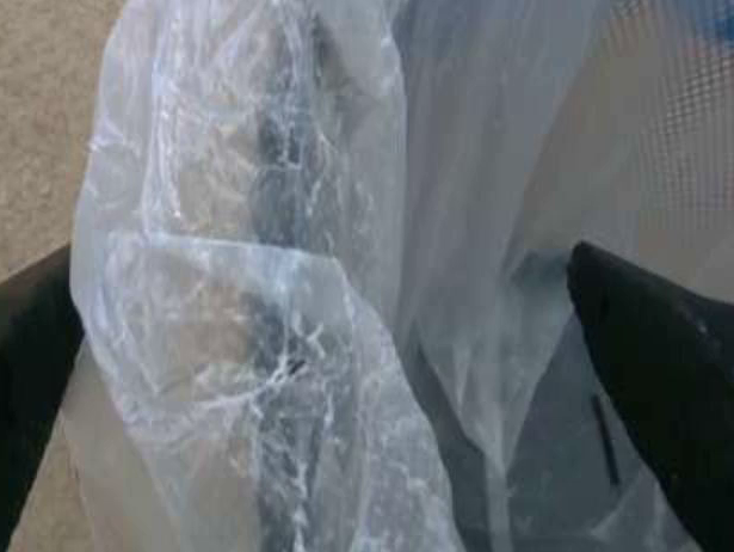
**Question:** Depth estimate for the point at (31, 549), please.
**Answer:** 27.8cm.

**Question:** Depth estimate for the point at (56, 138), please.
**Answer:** 32.5cm.

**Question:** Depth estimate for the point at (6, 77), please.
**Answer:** 32.9cm.

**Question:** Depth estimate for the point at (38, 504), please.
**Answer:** 28.3cm.

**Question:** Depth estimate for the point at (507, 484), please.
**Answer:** 29.7cm.

